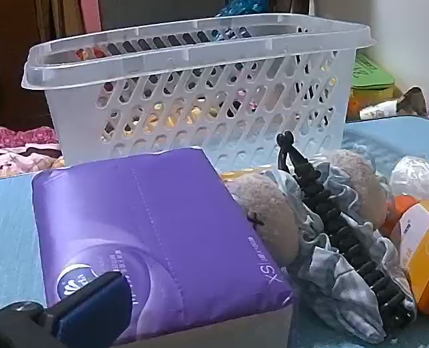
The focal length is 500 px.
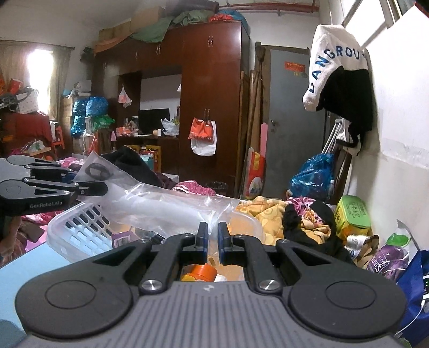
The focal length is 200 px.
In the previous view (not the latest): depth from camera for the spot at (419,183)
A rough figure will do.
13 inches
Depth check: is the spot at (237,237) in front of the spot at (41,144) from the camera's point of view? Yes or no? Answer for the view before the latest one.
yes
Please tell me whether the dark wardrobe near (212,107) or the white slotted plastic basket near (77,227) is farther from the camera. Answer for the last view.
the dark wardrobe
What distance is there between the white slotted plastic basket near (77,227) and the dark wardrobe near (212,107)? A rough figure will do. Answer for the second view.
90 inches
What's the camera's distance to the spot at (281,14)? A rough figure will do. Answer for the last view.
83 inches
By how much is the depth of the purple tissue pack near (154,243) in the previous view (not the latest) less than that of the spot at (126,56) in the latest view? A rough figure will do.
91 inches
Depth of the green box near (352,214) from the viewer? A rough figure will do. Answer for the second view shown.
34 inches
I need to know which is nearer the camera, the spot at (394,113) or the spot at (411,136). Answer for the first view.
the spot at (411,136)
